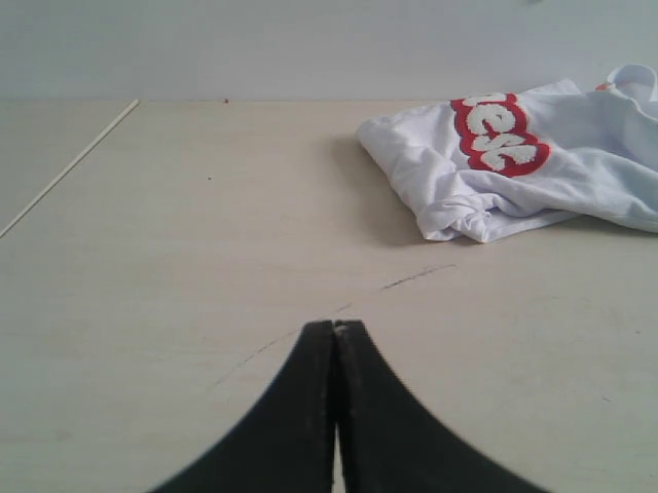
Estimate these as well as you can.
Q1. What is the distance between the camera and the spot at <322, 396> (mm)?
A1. That's 83 mm.

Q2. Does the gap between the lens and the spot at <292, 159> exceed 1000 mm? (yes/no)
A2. No.

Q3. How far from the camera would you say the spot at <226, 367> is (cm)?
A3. The depth is 33.1 cm.

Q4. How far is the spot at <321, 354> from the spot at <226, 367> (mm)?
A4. I'd say 251 mm.

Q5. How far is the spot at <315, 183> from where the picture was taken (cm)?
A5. Roughly 50.7 cm.

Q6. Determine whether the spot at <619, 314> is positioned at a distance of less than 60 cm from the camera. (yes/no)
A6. Yes.

